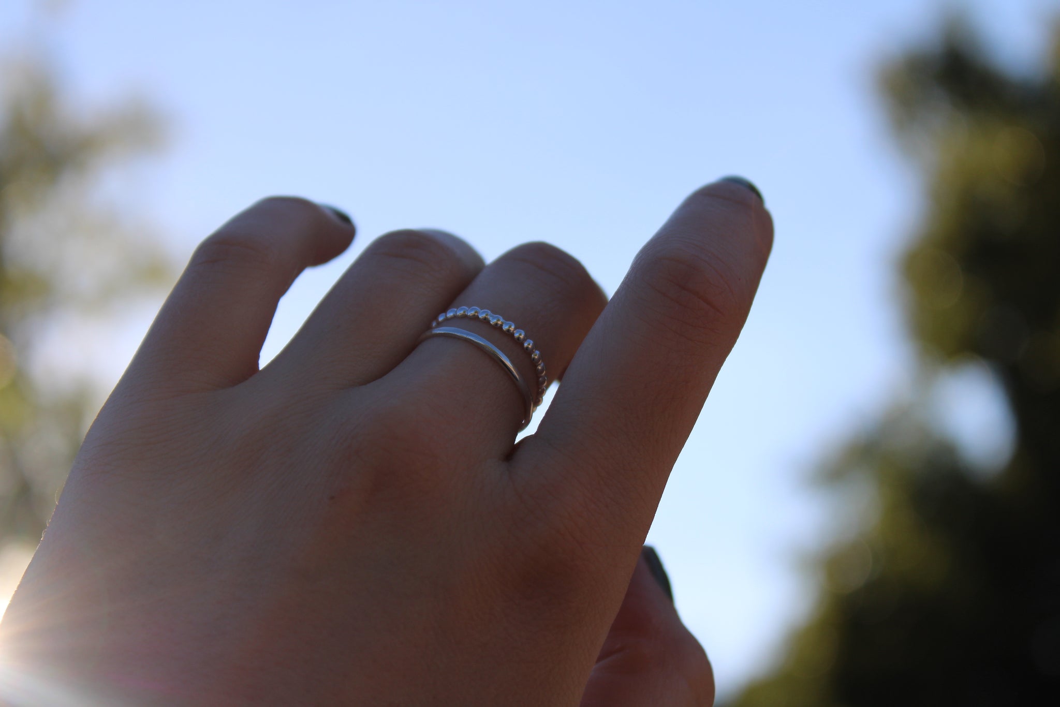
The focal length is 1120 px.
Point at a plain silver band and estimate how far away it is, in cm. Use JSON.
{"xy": [493, 353], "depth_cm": 17.2}
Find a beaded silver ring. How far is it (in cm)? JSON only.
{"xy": [506, 329], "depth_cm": 17.7}
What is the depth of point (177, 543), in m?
0.16
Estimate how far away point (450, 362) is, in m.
0.17
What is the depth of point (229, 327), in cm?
18.4
